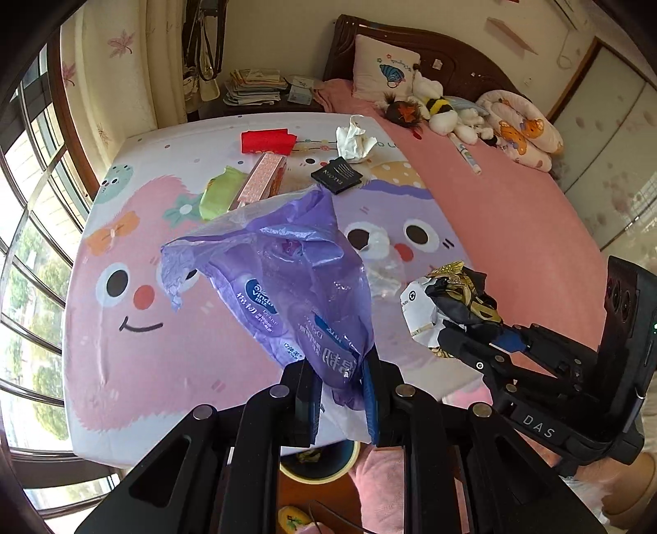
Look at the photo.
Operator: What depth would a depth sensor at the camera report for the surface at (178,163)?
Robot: The depth is 38.5 cm.
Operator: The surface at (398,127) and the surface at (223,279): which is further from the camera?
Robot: It's the surface at (398,127).
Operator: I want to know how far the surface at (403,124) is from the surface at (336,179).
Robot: I'd say 73.0 cm.
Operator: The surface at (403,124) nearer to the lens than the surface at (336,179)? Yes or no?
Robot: No.
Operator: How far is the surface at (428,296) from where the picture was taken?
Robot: 19.2 cm.
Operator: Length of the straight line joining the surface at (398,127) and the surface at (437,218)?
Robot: approx 75.2 cm
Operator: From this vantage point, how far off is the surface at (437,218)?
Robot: Maybe 46.6 cm.
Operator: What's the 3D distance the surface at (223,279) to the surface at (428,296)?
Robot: Roughly 15.0 cm.
